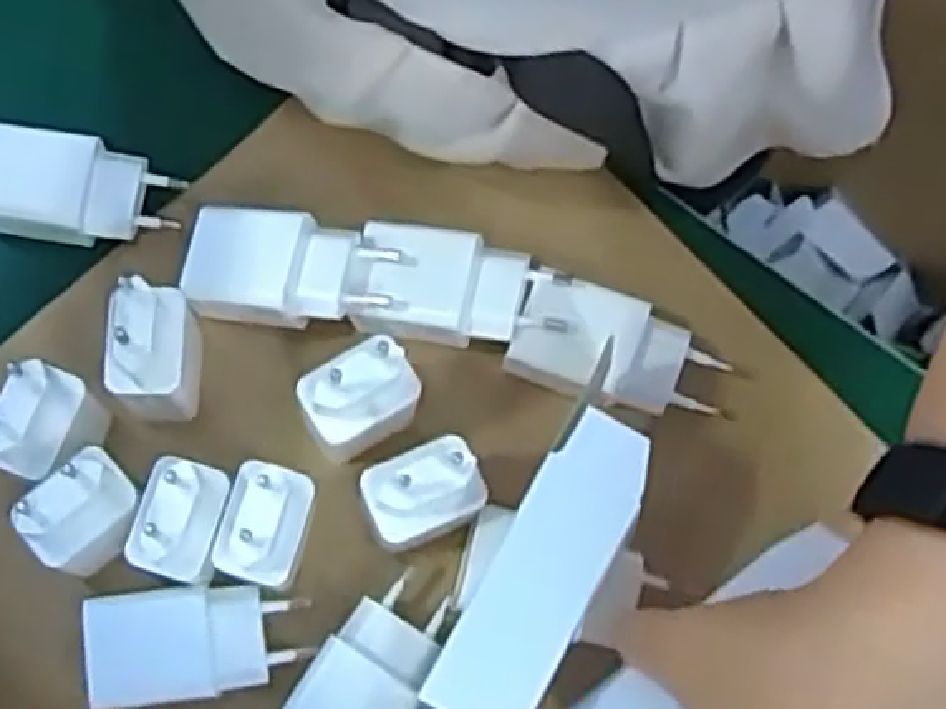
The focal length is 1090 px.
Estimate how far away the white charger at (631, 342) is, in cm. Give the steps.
Endpoints: (522, 304), (729, 372)
Real size ≈ 8.3 cm
Size in the image = √((729 − 522)² + (372 − 304)²) = 218 px
Distance = focal length × real size ÷ size in the image = 1090 × 8.3 ÷ 218 = 41.5 cm
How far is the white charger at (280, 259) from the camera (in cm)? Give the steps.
Endpoints: (181, 266), (349, 266)
Real size ≈ 6.4 cm
Size in the image = 349 − 181 = 168 px
Distance = focal length × real size ÷ size in the image = 1090 × 6.4 ÷ 168 = 41.5 cm
